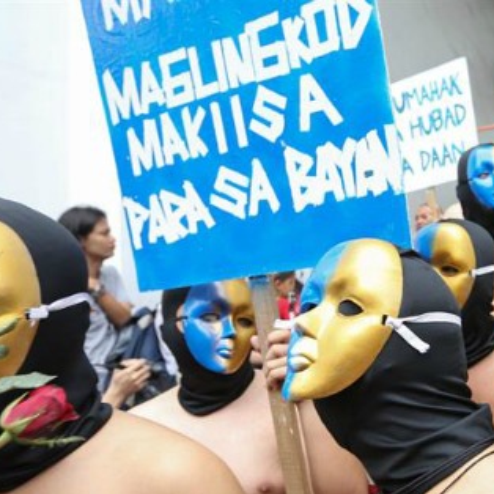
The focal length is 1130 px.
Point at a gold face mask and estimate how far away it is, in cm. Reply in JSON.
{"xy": [343, 318], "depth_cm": 149.6}
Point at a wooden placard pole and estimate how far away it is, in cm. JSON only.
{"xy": [283, 420], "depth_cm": 191.1}
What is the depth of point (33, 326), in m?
1.521
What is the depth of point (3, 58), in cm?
408.5
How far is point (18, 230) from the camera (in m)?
1.536
